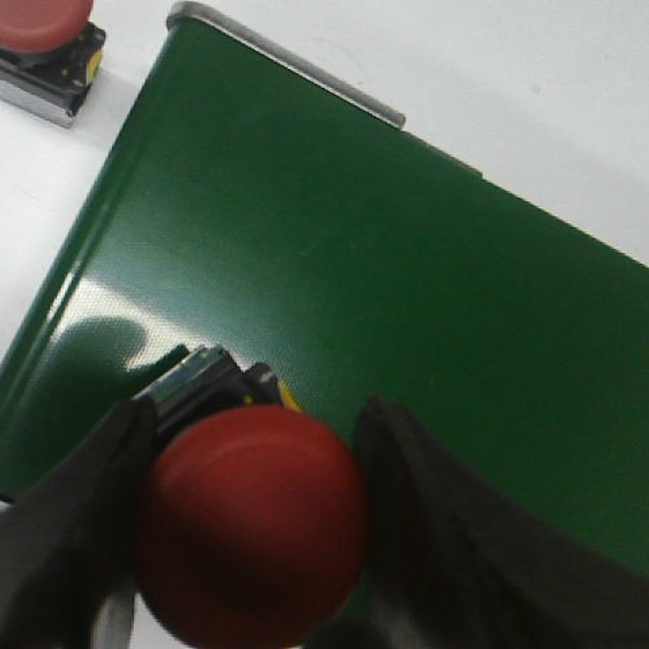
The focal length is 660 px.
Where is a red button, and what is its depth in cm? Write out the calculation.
Pixel: (253, 525)
Edges: (138, 526), (364, 526)
Size in the image = 364 − 138 = 226 px
True size ≈ 3.7 cm
Distance from the camera = focal length × true size ÷ size in the image = 660 × 3.7 ÷ 226 = 10.8 cm
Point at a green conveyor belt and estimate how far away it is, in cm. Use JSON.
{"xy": [431, 326], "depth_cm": 21.4}
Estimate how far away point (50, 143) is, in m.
0.260
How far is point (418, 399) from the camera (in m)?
0.211
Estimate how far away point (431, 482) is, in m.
0.091
